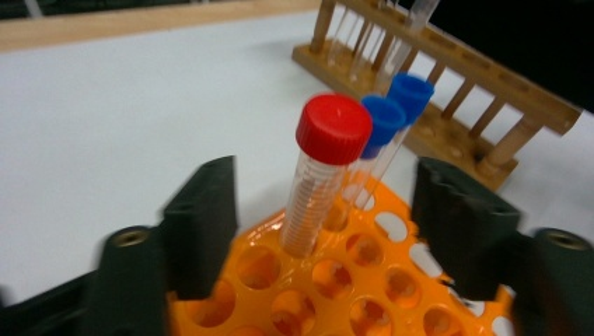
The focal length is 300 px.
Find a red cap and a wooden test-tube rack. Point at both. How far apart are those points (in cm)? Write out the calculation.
Red cap: pixel (335, 126), depth: about 8.2 cm
Wooden test-tube rack: pixel (440, 139), depth: about 27.1 cm
Gap in the image plane: about 12.0 cm
Depth gap = 27.1 - 8.2 = 18.9 cm
Total distance = sqrt(gap in the image plane^2 + depth gap^2) = sqrt(12.0^2 + 18.9^2) = 22.4 cm
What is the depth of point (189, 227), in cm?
6.8
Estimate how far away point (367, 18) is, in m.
0.254
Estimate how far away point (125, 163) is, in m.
0.205
